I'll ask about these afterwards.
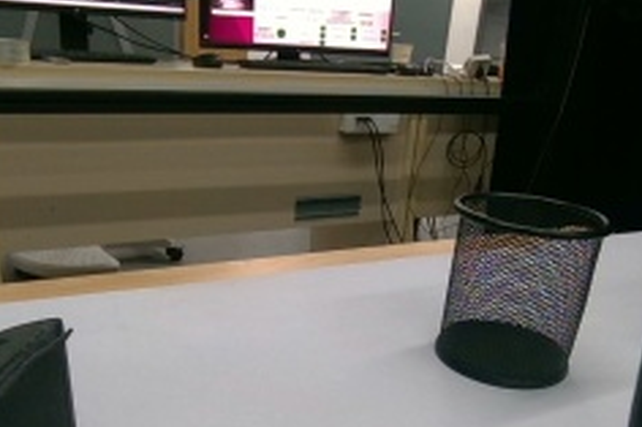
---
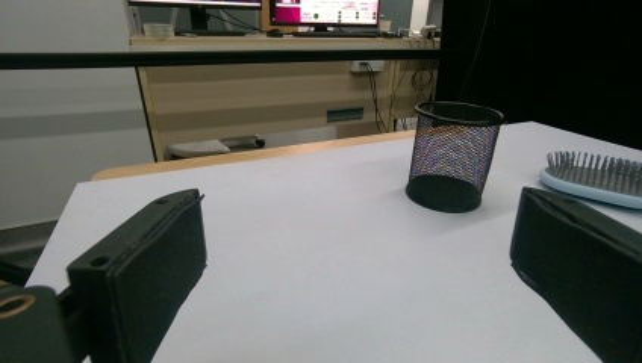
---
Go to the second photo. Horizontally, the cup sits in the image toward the right.
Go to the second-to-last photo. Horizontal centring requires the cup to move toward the left.
